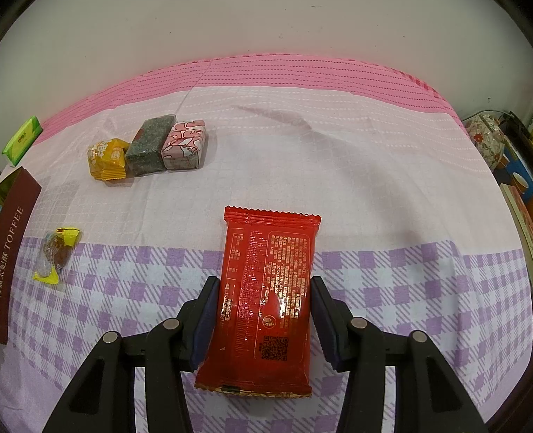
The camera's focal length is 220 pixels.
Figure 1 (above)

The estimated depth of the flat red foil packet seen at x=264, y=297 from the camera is 11 cm.
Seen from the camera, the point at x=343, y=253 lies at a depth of 13 cm.
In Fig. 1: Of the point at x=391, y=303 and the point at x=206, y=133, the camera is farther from the point at x=206, y=133.
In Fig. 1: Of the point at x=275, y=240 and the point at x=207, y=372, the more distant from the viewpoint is the point at x=275, y=240.
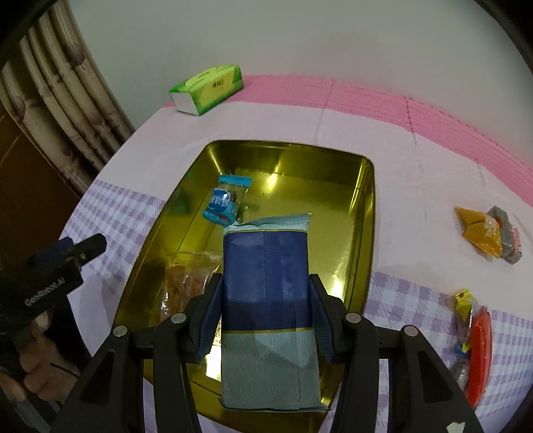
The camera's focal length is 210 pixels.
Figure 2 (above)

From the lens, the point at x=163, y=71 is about 46 cm away.
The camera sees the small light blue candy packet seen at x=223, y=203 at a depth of 19 cm.
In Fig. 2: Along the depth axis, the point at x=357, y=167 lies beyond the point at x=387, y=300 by 3 cm.
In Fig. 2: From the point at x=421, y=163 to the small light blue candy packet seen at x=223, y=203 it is 26 cm.
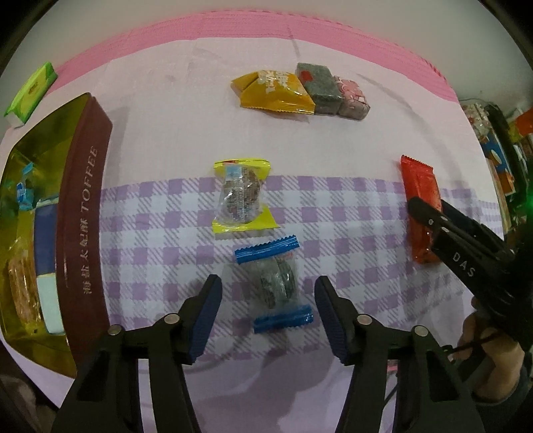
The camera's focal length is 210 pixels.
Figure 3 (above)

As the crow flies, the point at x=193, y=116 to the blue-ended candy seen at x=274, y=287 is 16 cm.
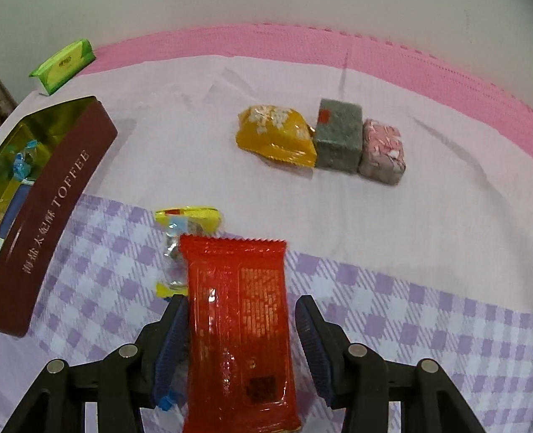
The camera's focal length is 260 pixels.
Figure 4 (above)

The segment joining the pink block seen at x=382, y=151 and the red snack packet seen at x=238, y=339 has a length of 16 cm.
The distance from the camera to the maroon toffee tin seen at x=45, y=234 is 15 cm.
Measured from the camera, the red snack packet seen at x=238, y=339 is 10 cm away.
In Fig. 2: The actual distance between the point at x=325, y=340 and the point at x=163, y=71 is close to 75 cm.
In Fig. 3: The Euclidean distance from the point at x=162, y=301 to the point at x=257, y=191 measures 10 cm.
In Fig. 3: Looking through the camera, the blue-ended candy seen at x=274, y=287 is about 13 cm away.
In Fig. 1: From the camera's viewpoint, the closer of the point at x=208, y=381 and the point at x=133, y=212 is the point at x=208, y=381.
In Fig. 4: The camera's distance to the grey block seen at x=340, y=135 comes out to 18 cm.
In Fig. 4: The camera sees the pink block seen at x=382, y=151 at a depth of 17 cm.
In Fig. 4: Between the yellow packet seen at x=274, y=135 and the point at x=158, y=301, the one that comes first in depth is the point at x=158, y=301.
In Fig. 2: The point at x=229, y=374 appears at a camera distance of 8 cm.
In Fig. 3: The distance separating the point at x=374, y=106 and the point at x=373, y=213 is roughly 14 cm.
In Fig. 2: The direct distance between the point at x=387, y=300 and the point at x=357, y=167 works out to 12 cm.
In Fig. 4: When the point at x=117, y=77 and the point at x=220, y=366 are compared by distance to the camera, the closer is the point at x=220, y=366.
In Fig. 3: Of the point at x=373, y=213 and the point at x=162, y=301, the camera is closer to the point at x=162, y=301.
